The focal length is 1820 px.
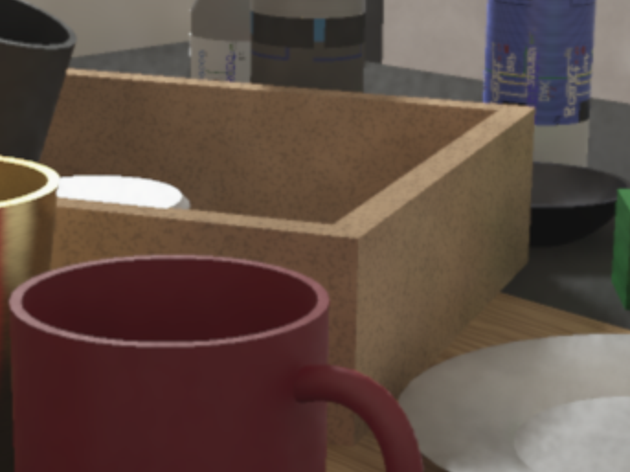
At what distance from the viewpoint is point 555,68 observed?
0.987 m

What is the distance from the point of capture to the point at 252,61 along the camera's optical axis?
912 mm

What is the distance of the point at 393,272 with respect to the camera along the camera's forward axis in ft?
2.147

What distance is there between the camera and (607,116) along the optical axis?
1236mm

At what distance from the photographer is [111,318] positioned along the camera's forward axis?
0.542 metres

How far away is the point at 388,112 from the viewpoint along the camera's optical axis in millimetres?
858

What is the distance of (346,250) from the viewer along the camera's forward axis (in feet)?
2.011

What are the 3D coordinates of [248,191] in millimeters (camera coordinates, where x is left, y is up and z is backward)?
(32, 22, -892)

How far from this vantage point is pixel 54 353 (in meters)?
0.472

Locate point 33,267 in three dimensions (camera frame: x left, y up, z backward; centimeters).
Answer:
(8.7, -1.0, -56.6)

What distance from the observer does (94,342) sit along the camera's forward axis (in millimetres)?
464
